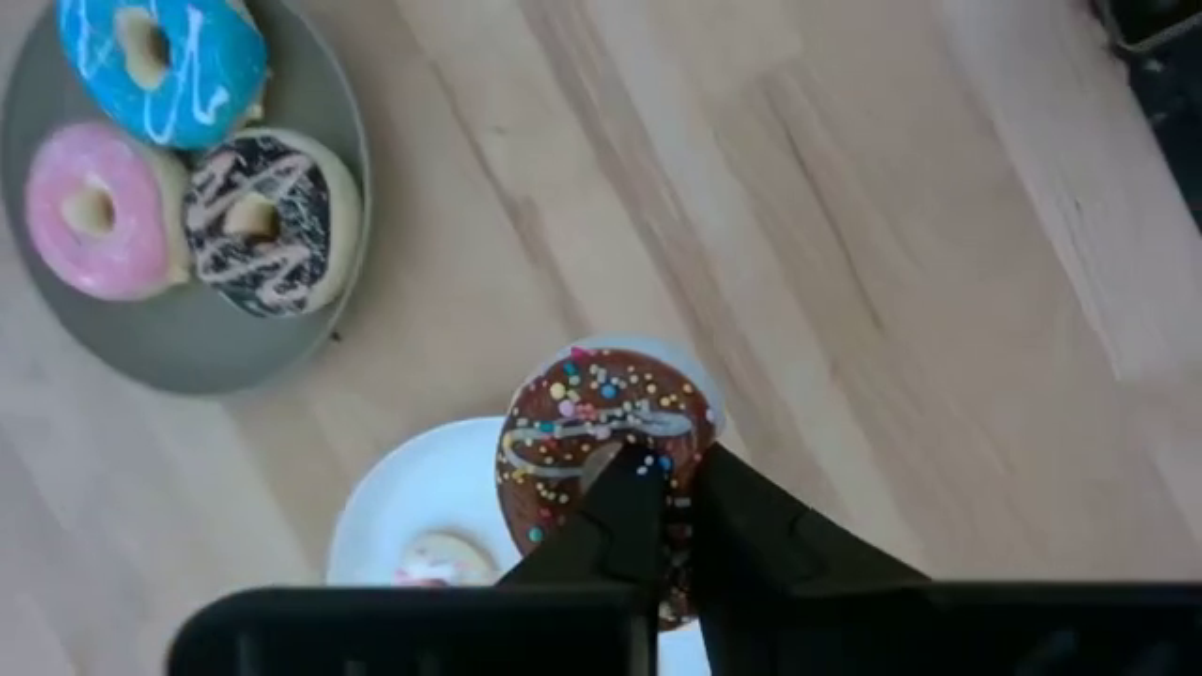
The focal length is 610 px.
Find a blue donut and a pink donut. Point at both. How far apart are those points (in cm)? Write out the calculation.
Blue donut: pixel (181, 106), depth ~ 25.5 cm
Pink donut: pixel (106, 184), depth ~ 27.5 cm
Gap in the image plane ~ 5.6 cm
Depth gap = 27.5 - 25.5 = 2.0 cm
Straight-line distance = sqrt(gap in the image plane**2 + depth gap**2) = sqrt(5.6**2 + 2.0**2) = 5.9 cm
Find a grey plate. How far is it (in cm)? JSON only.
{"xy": [181, 340], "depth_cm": 30.6}
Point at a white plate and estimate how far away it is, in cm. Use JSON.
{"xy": [427, 489], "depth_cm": 29.4}
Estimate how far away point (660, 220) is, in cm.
26.1
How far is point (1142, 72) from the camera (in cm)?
20.7
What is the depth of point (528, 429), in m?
0.100
